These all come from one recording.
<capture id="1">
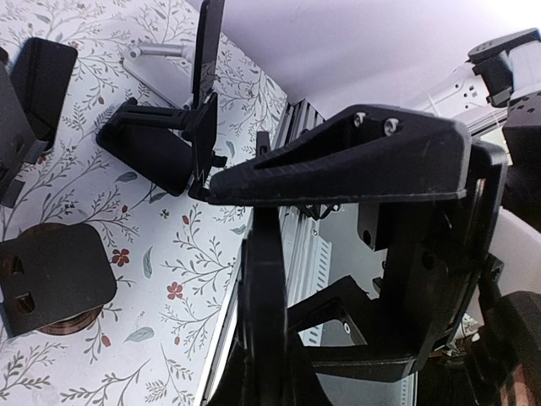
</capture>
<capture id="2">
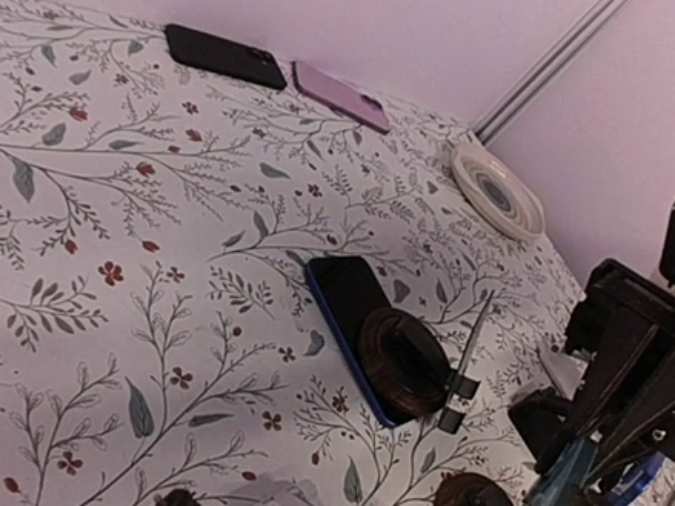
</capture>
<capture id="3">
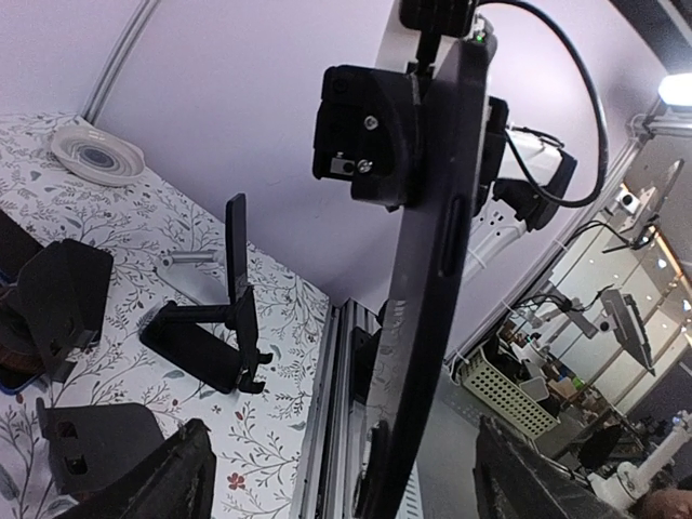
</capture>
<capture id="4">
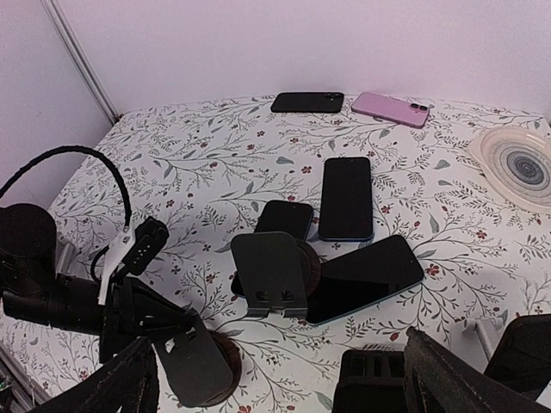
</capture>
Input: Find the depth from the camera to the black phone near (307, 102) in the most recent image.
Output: Around 22.5 inches.
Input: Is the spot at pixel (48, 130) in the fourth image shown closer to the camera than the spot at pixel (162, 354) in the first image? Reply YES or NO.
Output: NO.
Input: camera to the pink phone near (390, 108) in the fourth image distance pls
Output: Around 19.9 inches.
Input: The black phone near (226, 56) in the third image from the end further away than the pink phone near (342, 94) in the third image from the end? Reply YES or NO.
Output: NO.
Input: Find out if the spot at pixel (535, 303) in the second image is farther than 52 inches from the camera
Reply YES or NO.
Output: NO.
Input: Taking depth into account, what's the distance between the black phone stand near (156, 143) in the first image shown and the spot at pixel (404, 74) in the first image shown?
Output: Around 20.9 inches.
